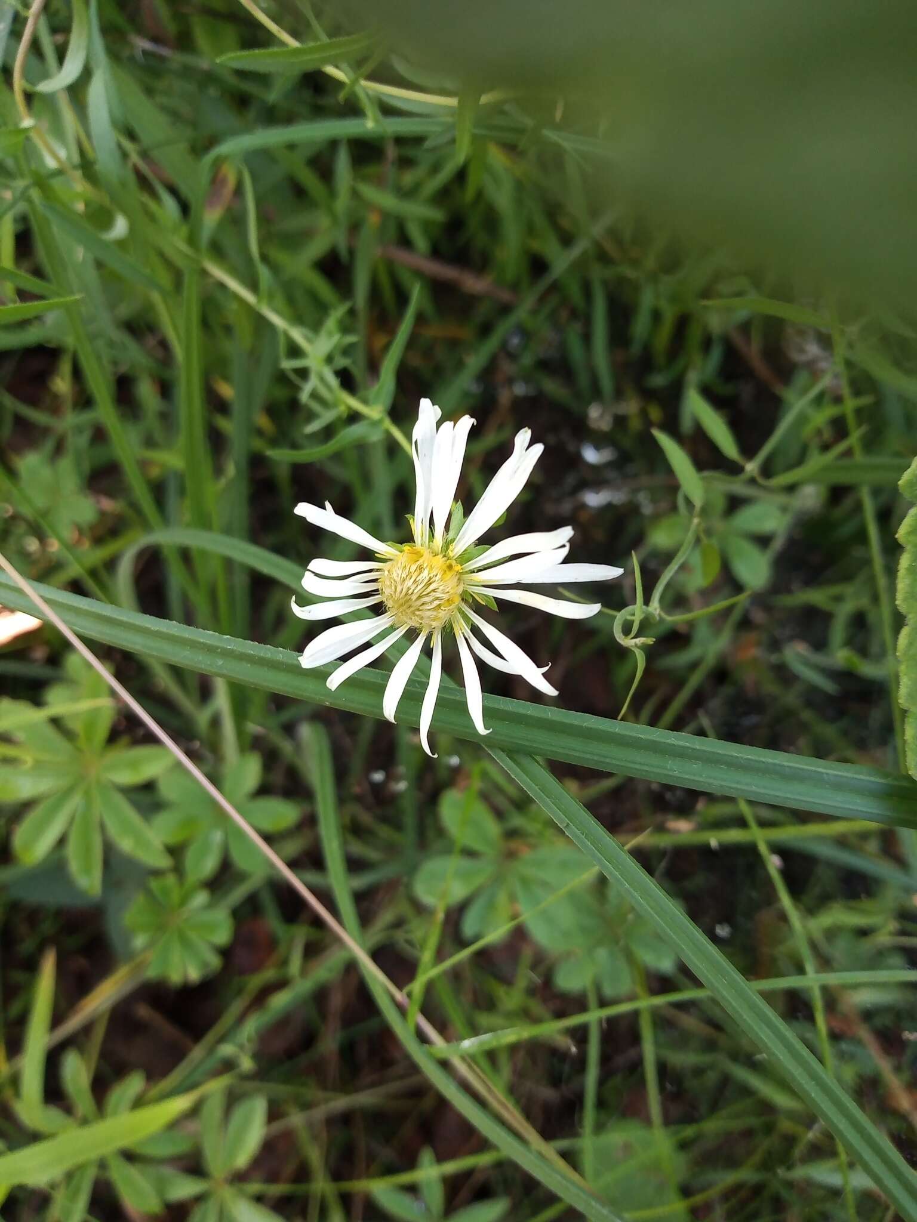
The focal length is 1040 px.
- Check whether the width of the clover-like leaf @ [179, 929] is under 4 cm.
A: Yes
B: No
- A
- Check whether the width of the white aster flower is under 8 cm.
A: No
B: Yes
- B
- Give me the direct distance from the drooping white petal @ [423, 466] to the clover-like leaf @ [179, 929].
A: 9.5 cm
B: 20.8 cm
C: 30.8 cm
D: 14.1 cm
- A
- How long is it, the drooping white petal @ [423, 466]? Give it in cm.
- 1.5 cm
